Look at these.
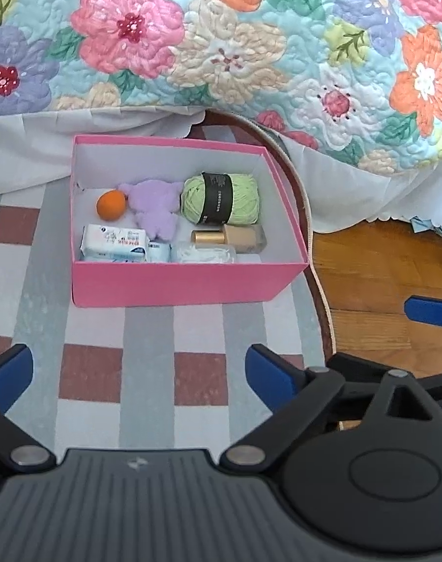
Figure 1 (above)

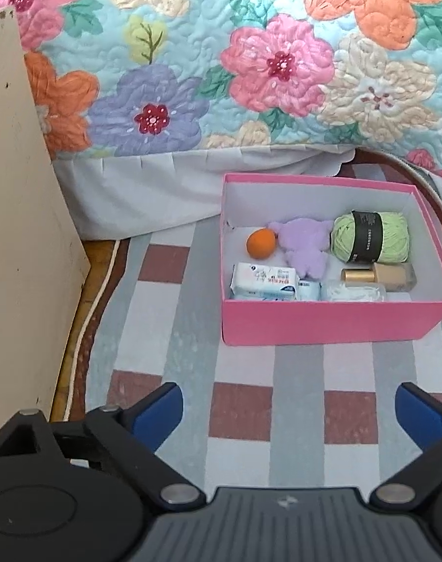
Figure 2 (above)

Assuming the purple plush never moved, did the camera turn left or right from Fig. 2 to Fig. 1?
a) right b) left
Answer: a)
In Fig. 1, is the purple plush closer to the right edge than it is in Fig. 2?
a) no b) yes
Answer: a)
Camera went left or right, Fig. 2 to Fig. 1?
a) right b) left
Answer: a)
